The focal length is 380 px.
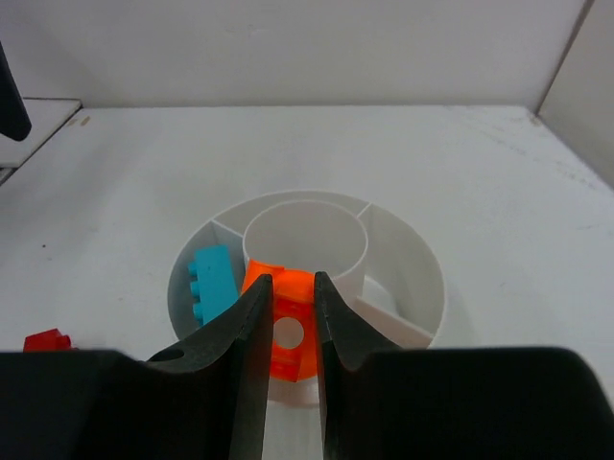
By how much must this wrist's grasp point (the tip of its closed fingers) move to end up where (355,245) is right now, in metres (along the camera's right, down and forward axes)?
(0.029, -0.012, 0.049)

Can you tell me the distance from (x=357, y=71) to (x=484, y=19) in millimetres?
187

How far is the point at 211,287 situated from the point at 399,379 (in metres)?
0.175

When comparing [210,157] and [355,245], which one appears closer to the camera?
[355,245]

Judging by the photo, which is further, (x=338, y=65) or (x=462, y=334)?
(x=338, y=65)

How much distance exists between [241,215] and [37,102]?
1.795 feet

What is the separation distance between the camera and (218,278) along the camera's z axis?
20.6 centimetres

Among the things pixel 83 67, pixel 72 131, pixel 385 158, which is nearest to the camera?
pixel 385 158

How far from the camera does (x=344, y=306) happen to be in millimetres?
106

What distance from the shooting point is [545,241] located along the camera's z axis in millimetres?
360

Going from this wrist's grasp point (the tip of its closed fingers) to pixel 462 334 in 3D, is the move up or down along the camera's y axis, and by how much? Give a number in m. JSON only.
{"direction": "down", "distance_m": 0.058}

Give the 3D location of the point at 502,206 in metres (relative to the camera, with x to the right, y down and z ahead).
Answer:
(0.205, -0.028, 0.400)

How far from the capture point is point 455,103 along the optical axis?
605 millimetres

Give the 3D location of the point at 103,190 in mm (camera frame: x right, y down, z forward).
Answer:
(-232, -48, 424)

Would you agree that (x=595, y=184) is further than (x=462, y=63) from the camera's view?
No

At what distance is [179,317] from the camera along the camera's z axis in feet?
0.637

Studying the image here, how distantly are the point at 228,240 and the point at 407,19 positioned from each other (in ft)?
1.502

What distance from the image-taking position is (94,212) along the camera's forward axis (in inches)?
15.54

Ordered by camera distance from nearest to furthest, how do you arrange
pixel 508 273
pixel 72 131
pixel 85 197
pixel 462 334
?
pixel 462 334 < pixel 508 273 < pixel 85 197 < pixel 72 131

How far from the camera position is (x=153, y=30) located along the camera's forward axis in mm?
532

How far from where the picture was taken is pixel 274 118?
556mm

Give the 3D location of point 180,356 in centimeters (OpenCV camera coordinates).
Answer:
(-2.4, 2.3, 7.1)

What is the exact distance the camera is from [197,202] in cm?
40.6

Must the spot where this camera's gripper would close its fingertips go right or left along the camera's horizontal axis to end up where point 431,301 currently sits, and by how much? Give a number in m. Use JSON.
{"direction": "right", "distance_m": 0.071}

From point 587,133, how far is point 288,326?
54.3cm

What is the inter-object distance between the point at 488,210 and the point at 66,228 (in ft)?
1.415

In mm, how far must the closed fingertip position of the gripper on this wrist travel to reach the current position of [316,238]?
73
